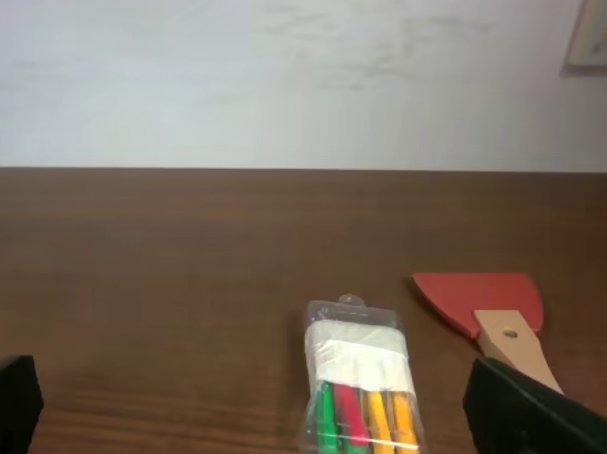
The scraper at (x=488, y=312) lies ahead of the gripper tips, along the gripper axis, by 20 cm.
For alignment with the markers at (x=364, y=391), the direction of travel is right.
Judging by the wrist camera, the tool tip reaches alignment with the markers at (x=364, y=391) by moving down.
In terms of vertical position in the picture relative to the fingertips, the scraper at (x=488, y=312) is further up.
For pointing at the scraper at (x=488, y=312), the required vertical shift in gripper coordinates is down.
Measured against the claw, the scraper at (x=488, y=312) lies right.
